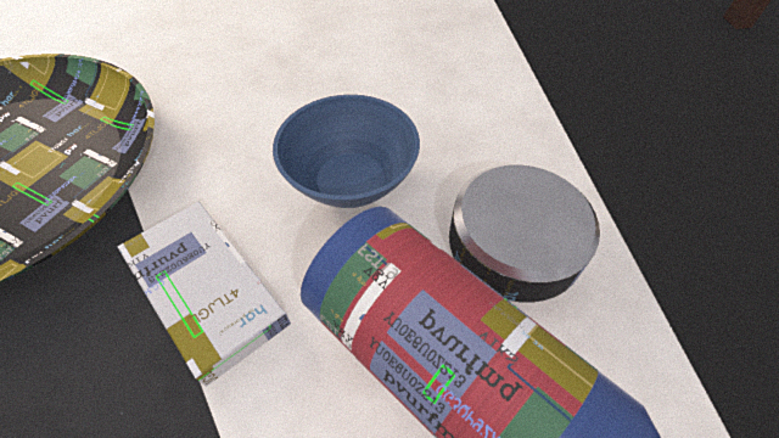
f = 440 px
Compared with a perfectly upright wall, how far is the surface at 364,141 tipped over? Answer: 36 deg
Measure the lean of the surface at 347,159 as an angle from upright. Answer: 88 deg
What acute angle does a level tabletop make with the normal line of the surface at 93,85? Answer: 59 deg
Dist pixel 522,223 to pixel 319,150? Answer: 15.0 cm
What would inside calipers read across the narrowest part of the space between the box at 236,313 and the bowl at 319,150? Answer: 5.0 cm
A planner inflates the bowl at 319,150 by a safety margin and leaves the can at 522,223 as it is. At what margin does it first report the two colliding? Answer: 3.2 cm
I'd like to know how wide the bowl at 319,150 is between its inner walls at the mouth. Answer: 8.8 cm
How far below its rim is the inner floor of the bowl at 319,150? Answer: 3.5 cm
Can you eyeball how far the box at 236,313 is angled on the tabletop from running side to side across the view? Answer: 49 deg
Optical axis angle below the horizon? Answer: 54 deg
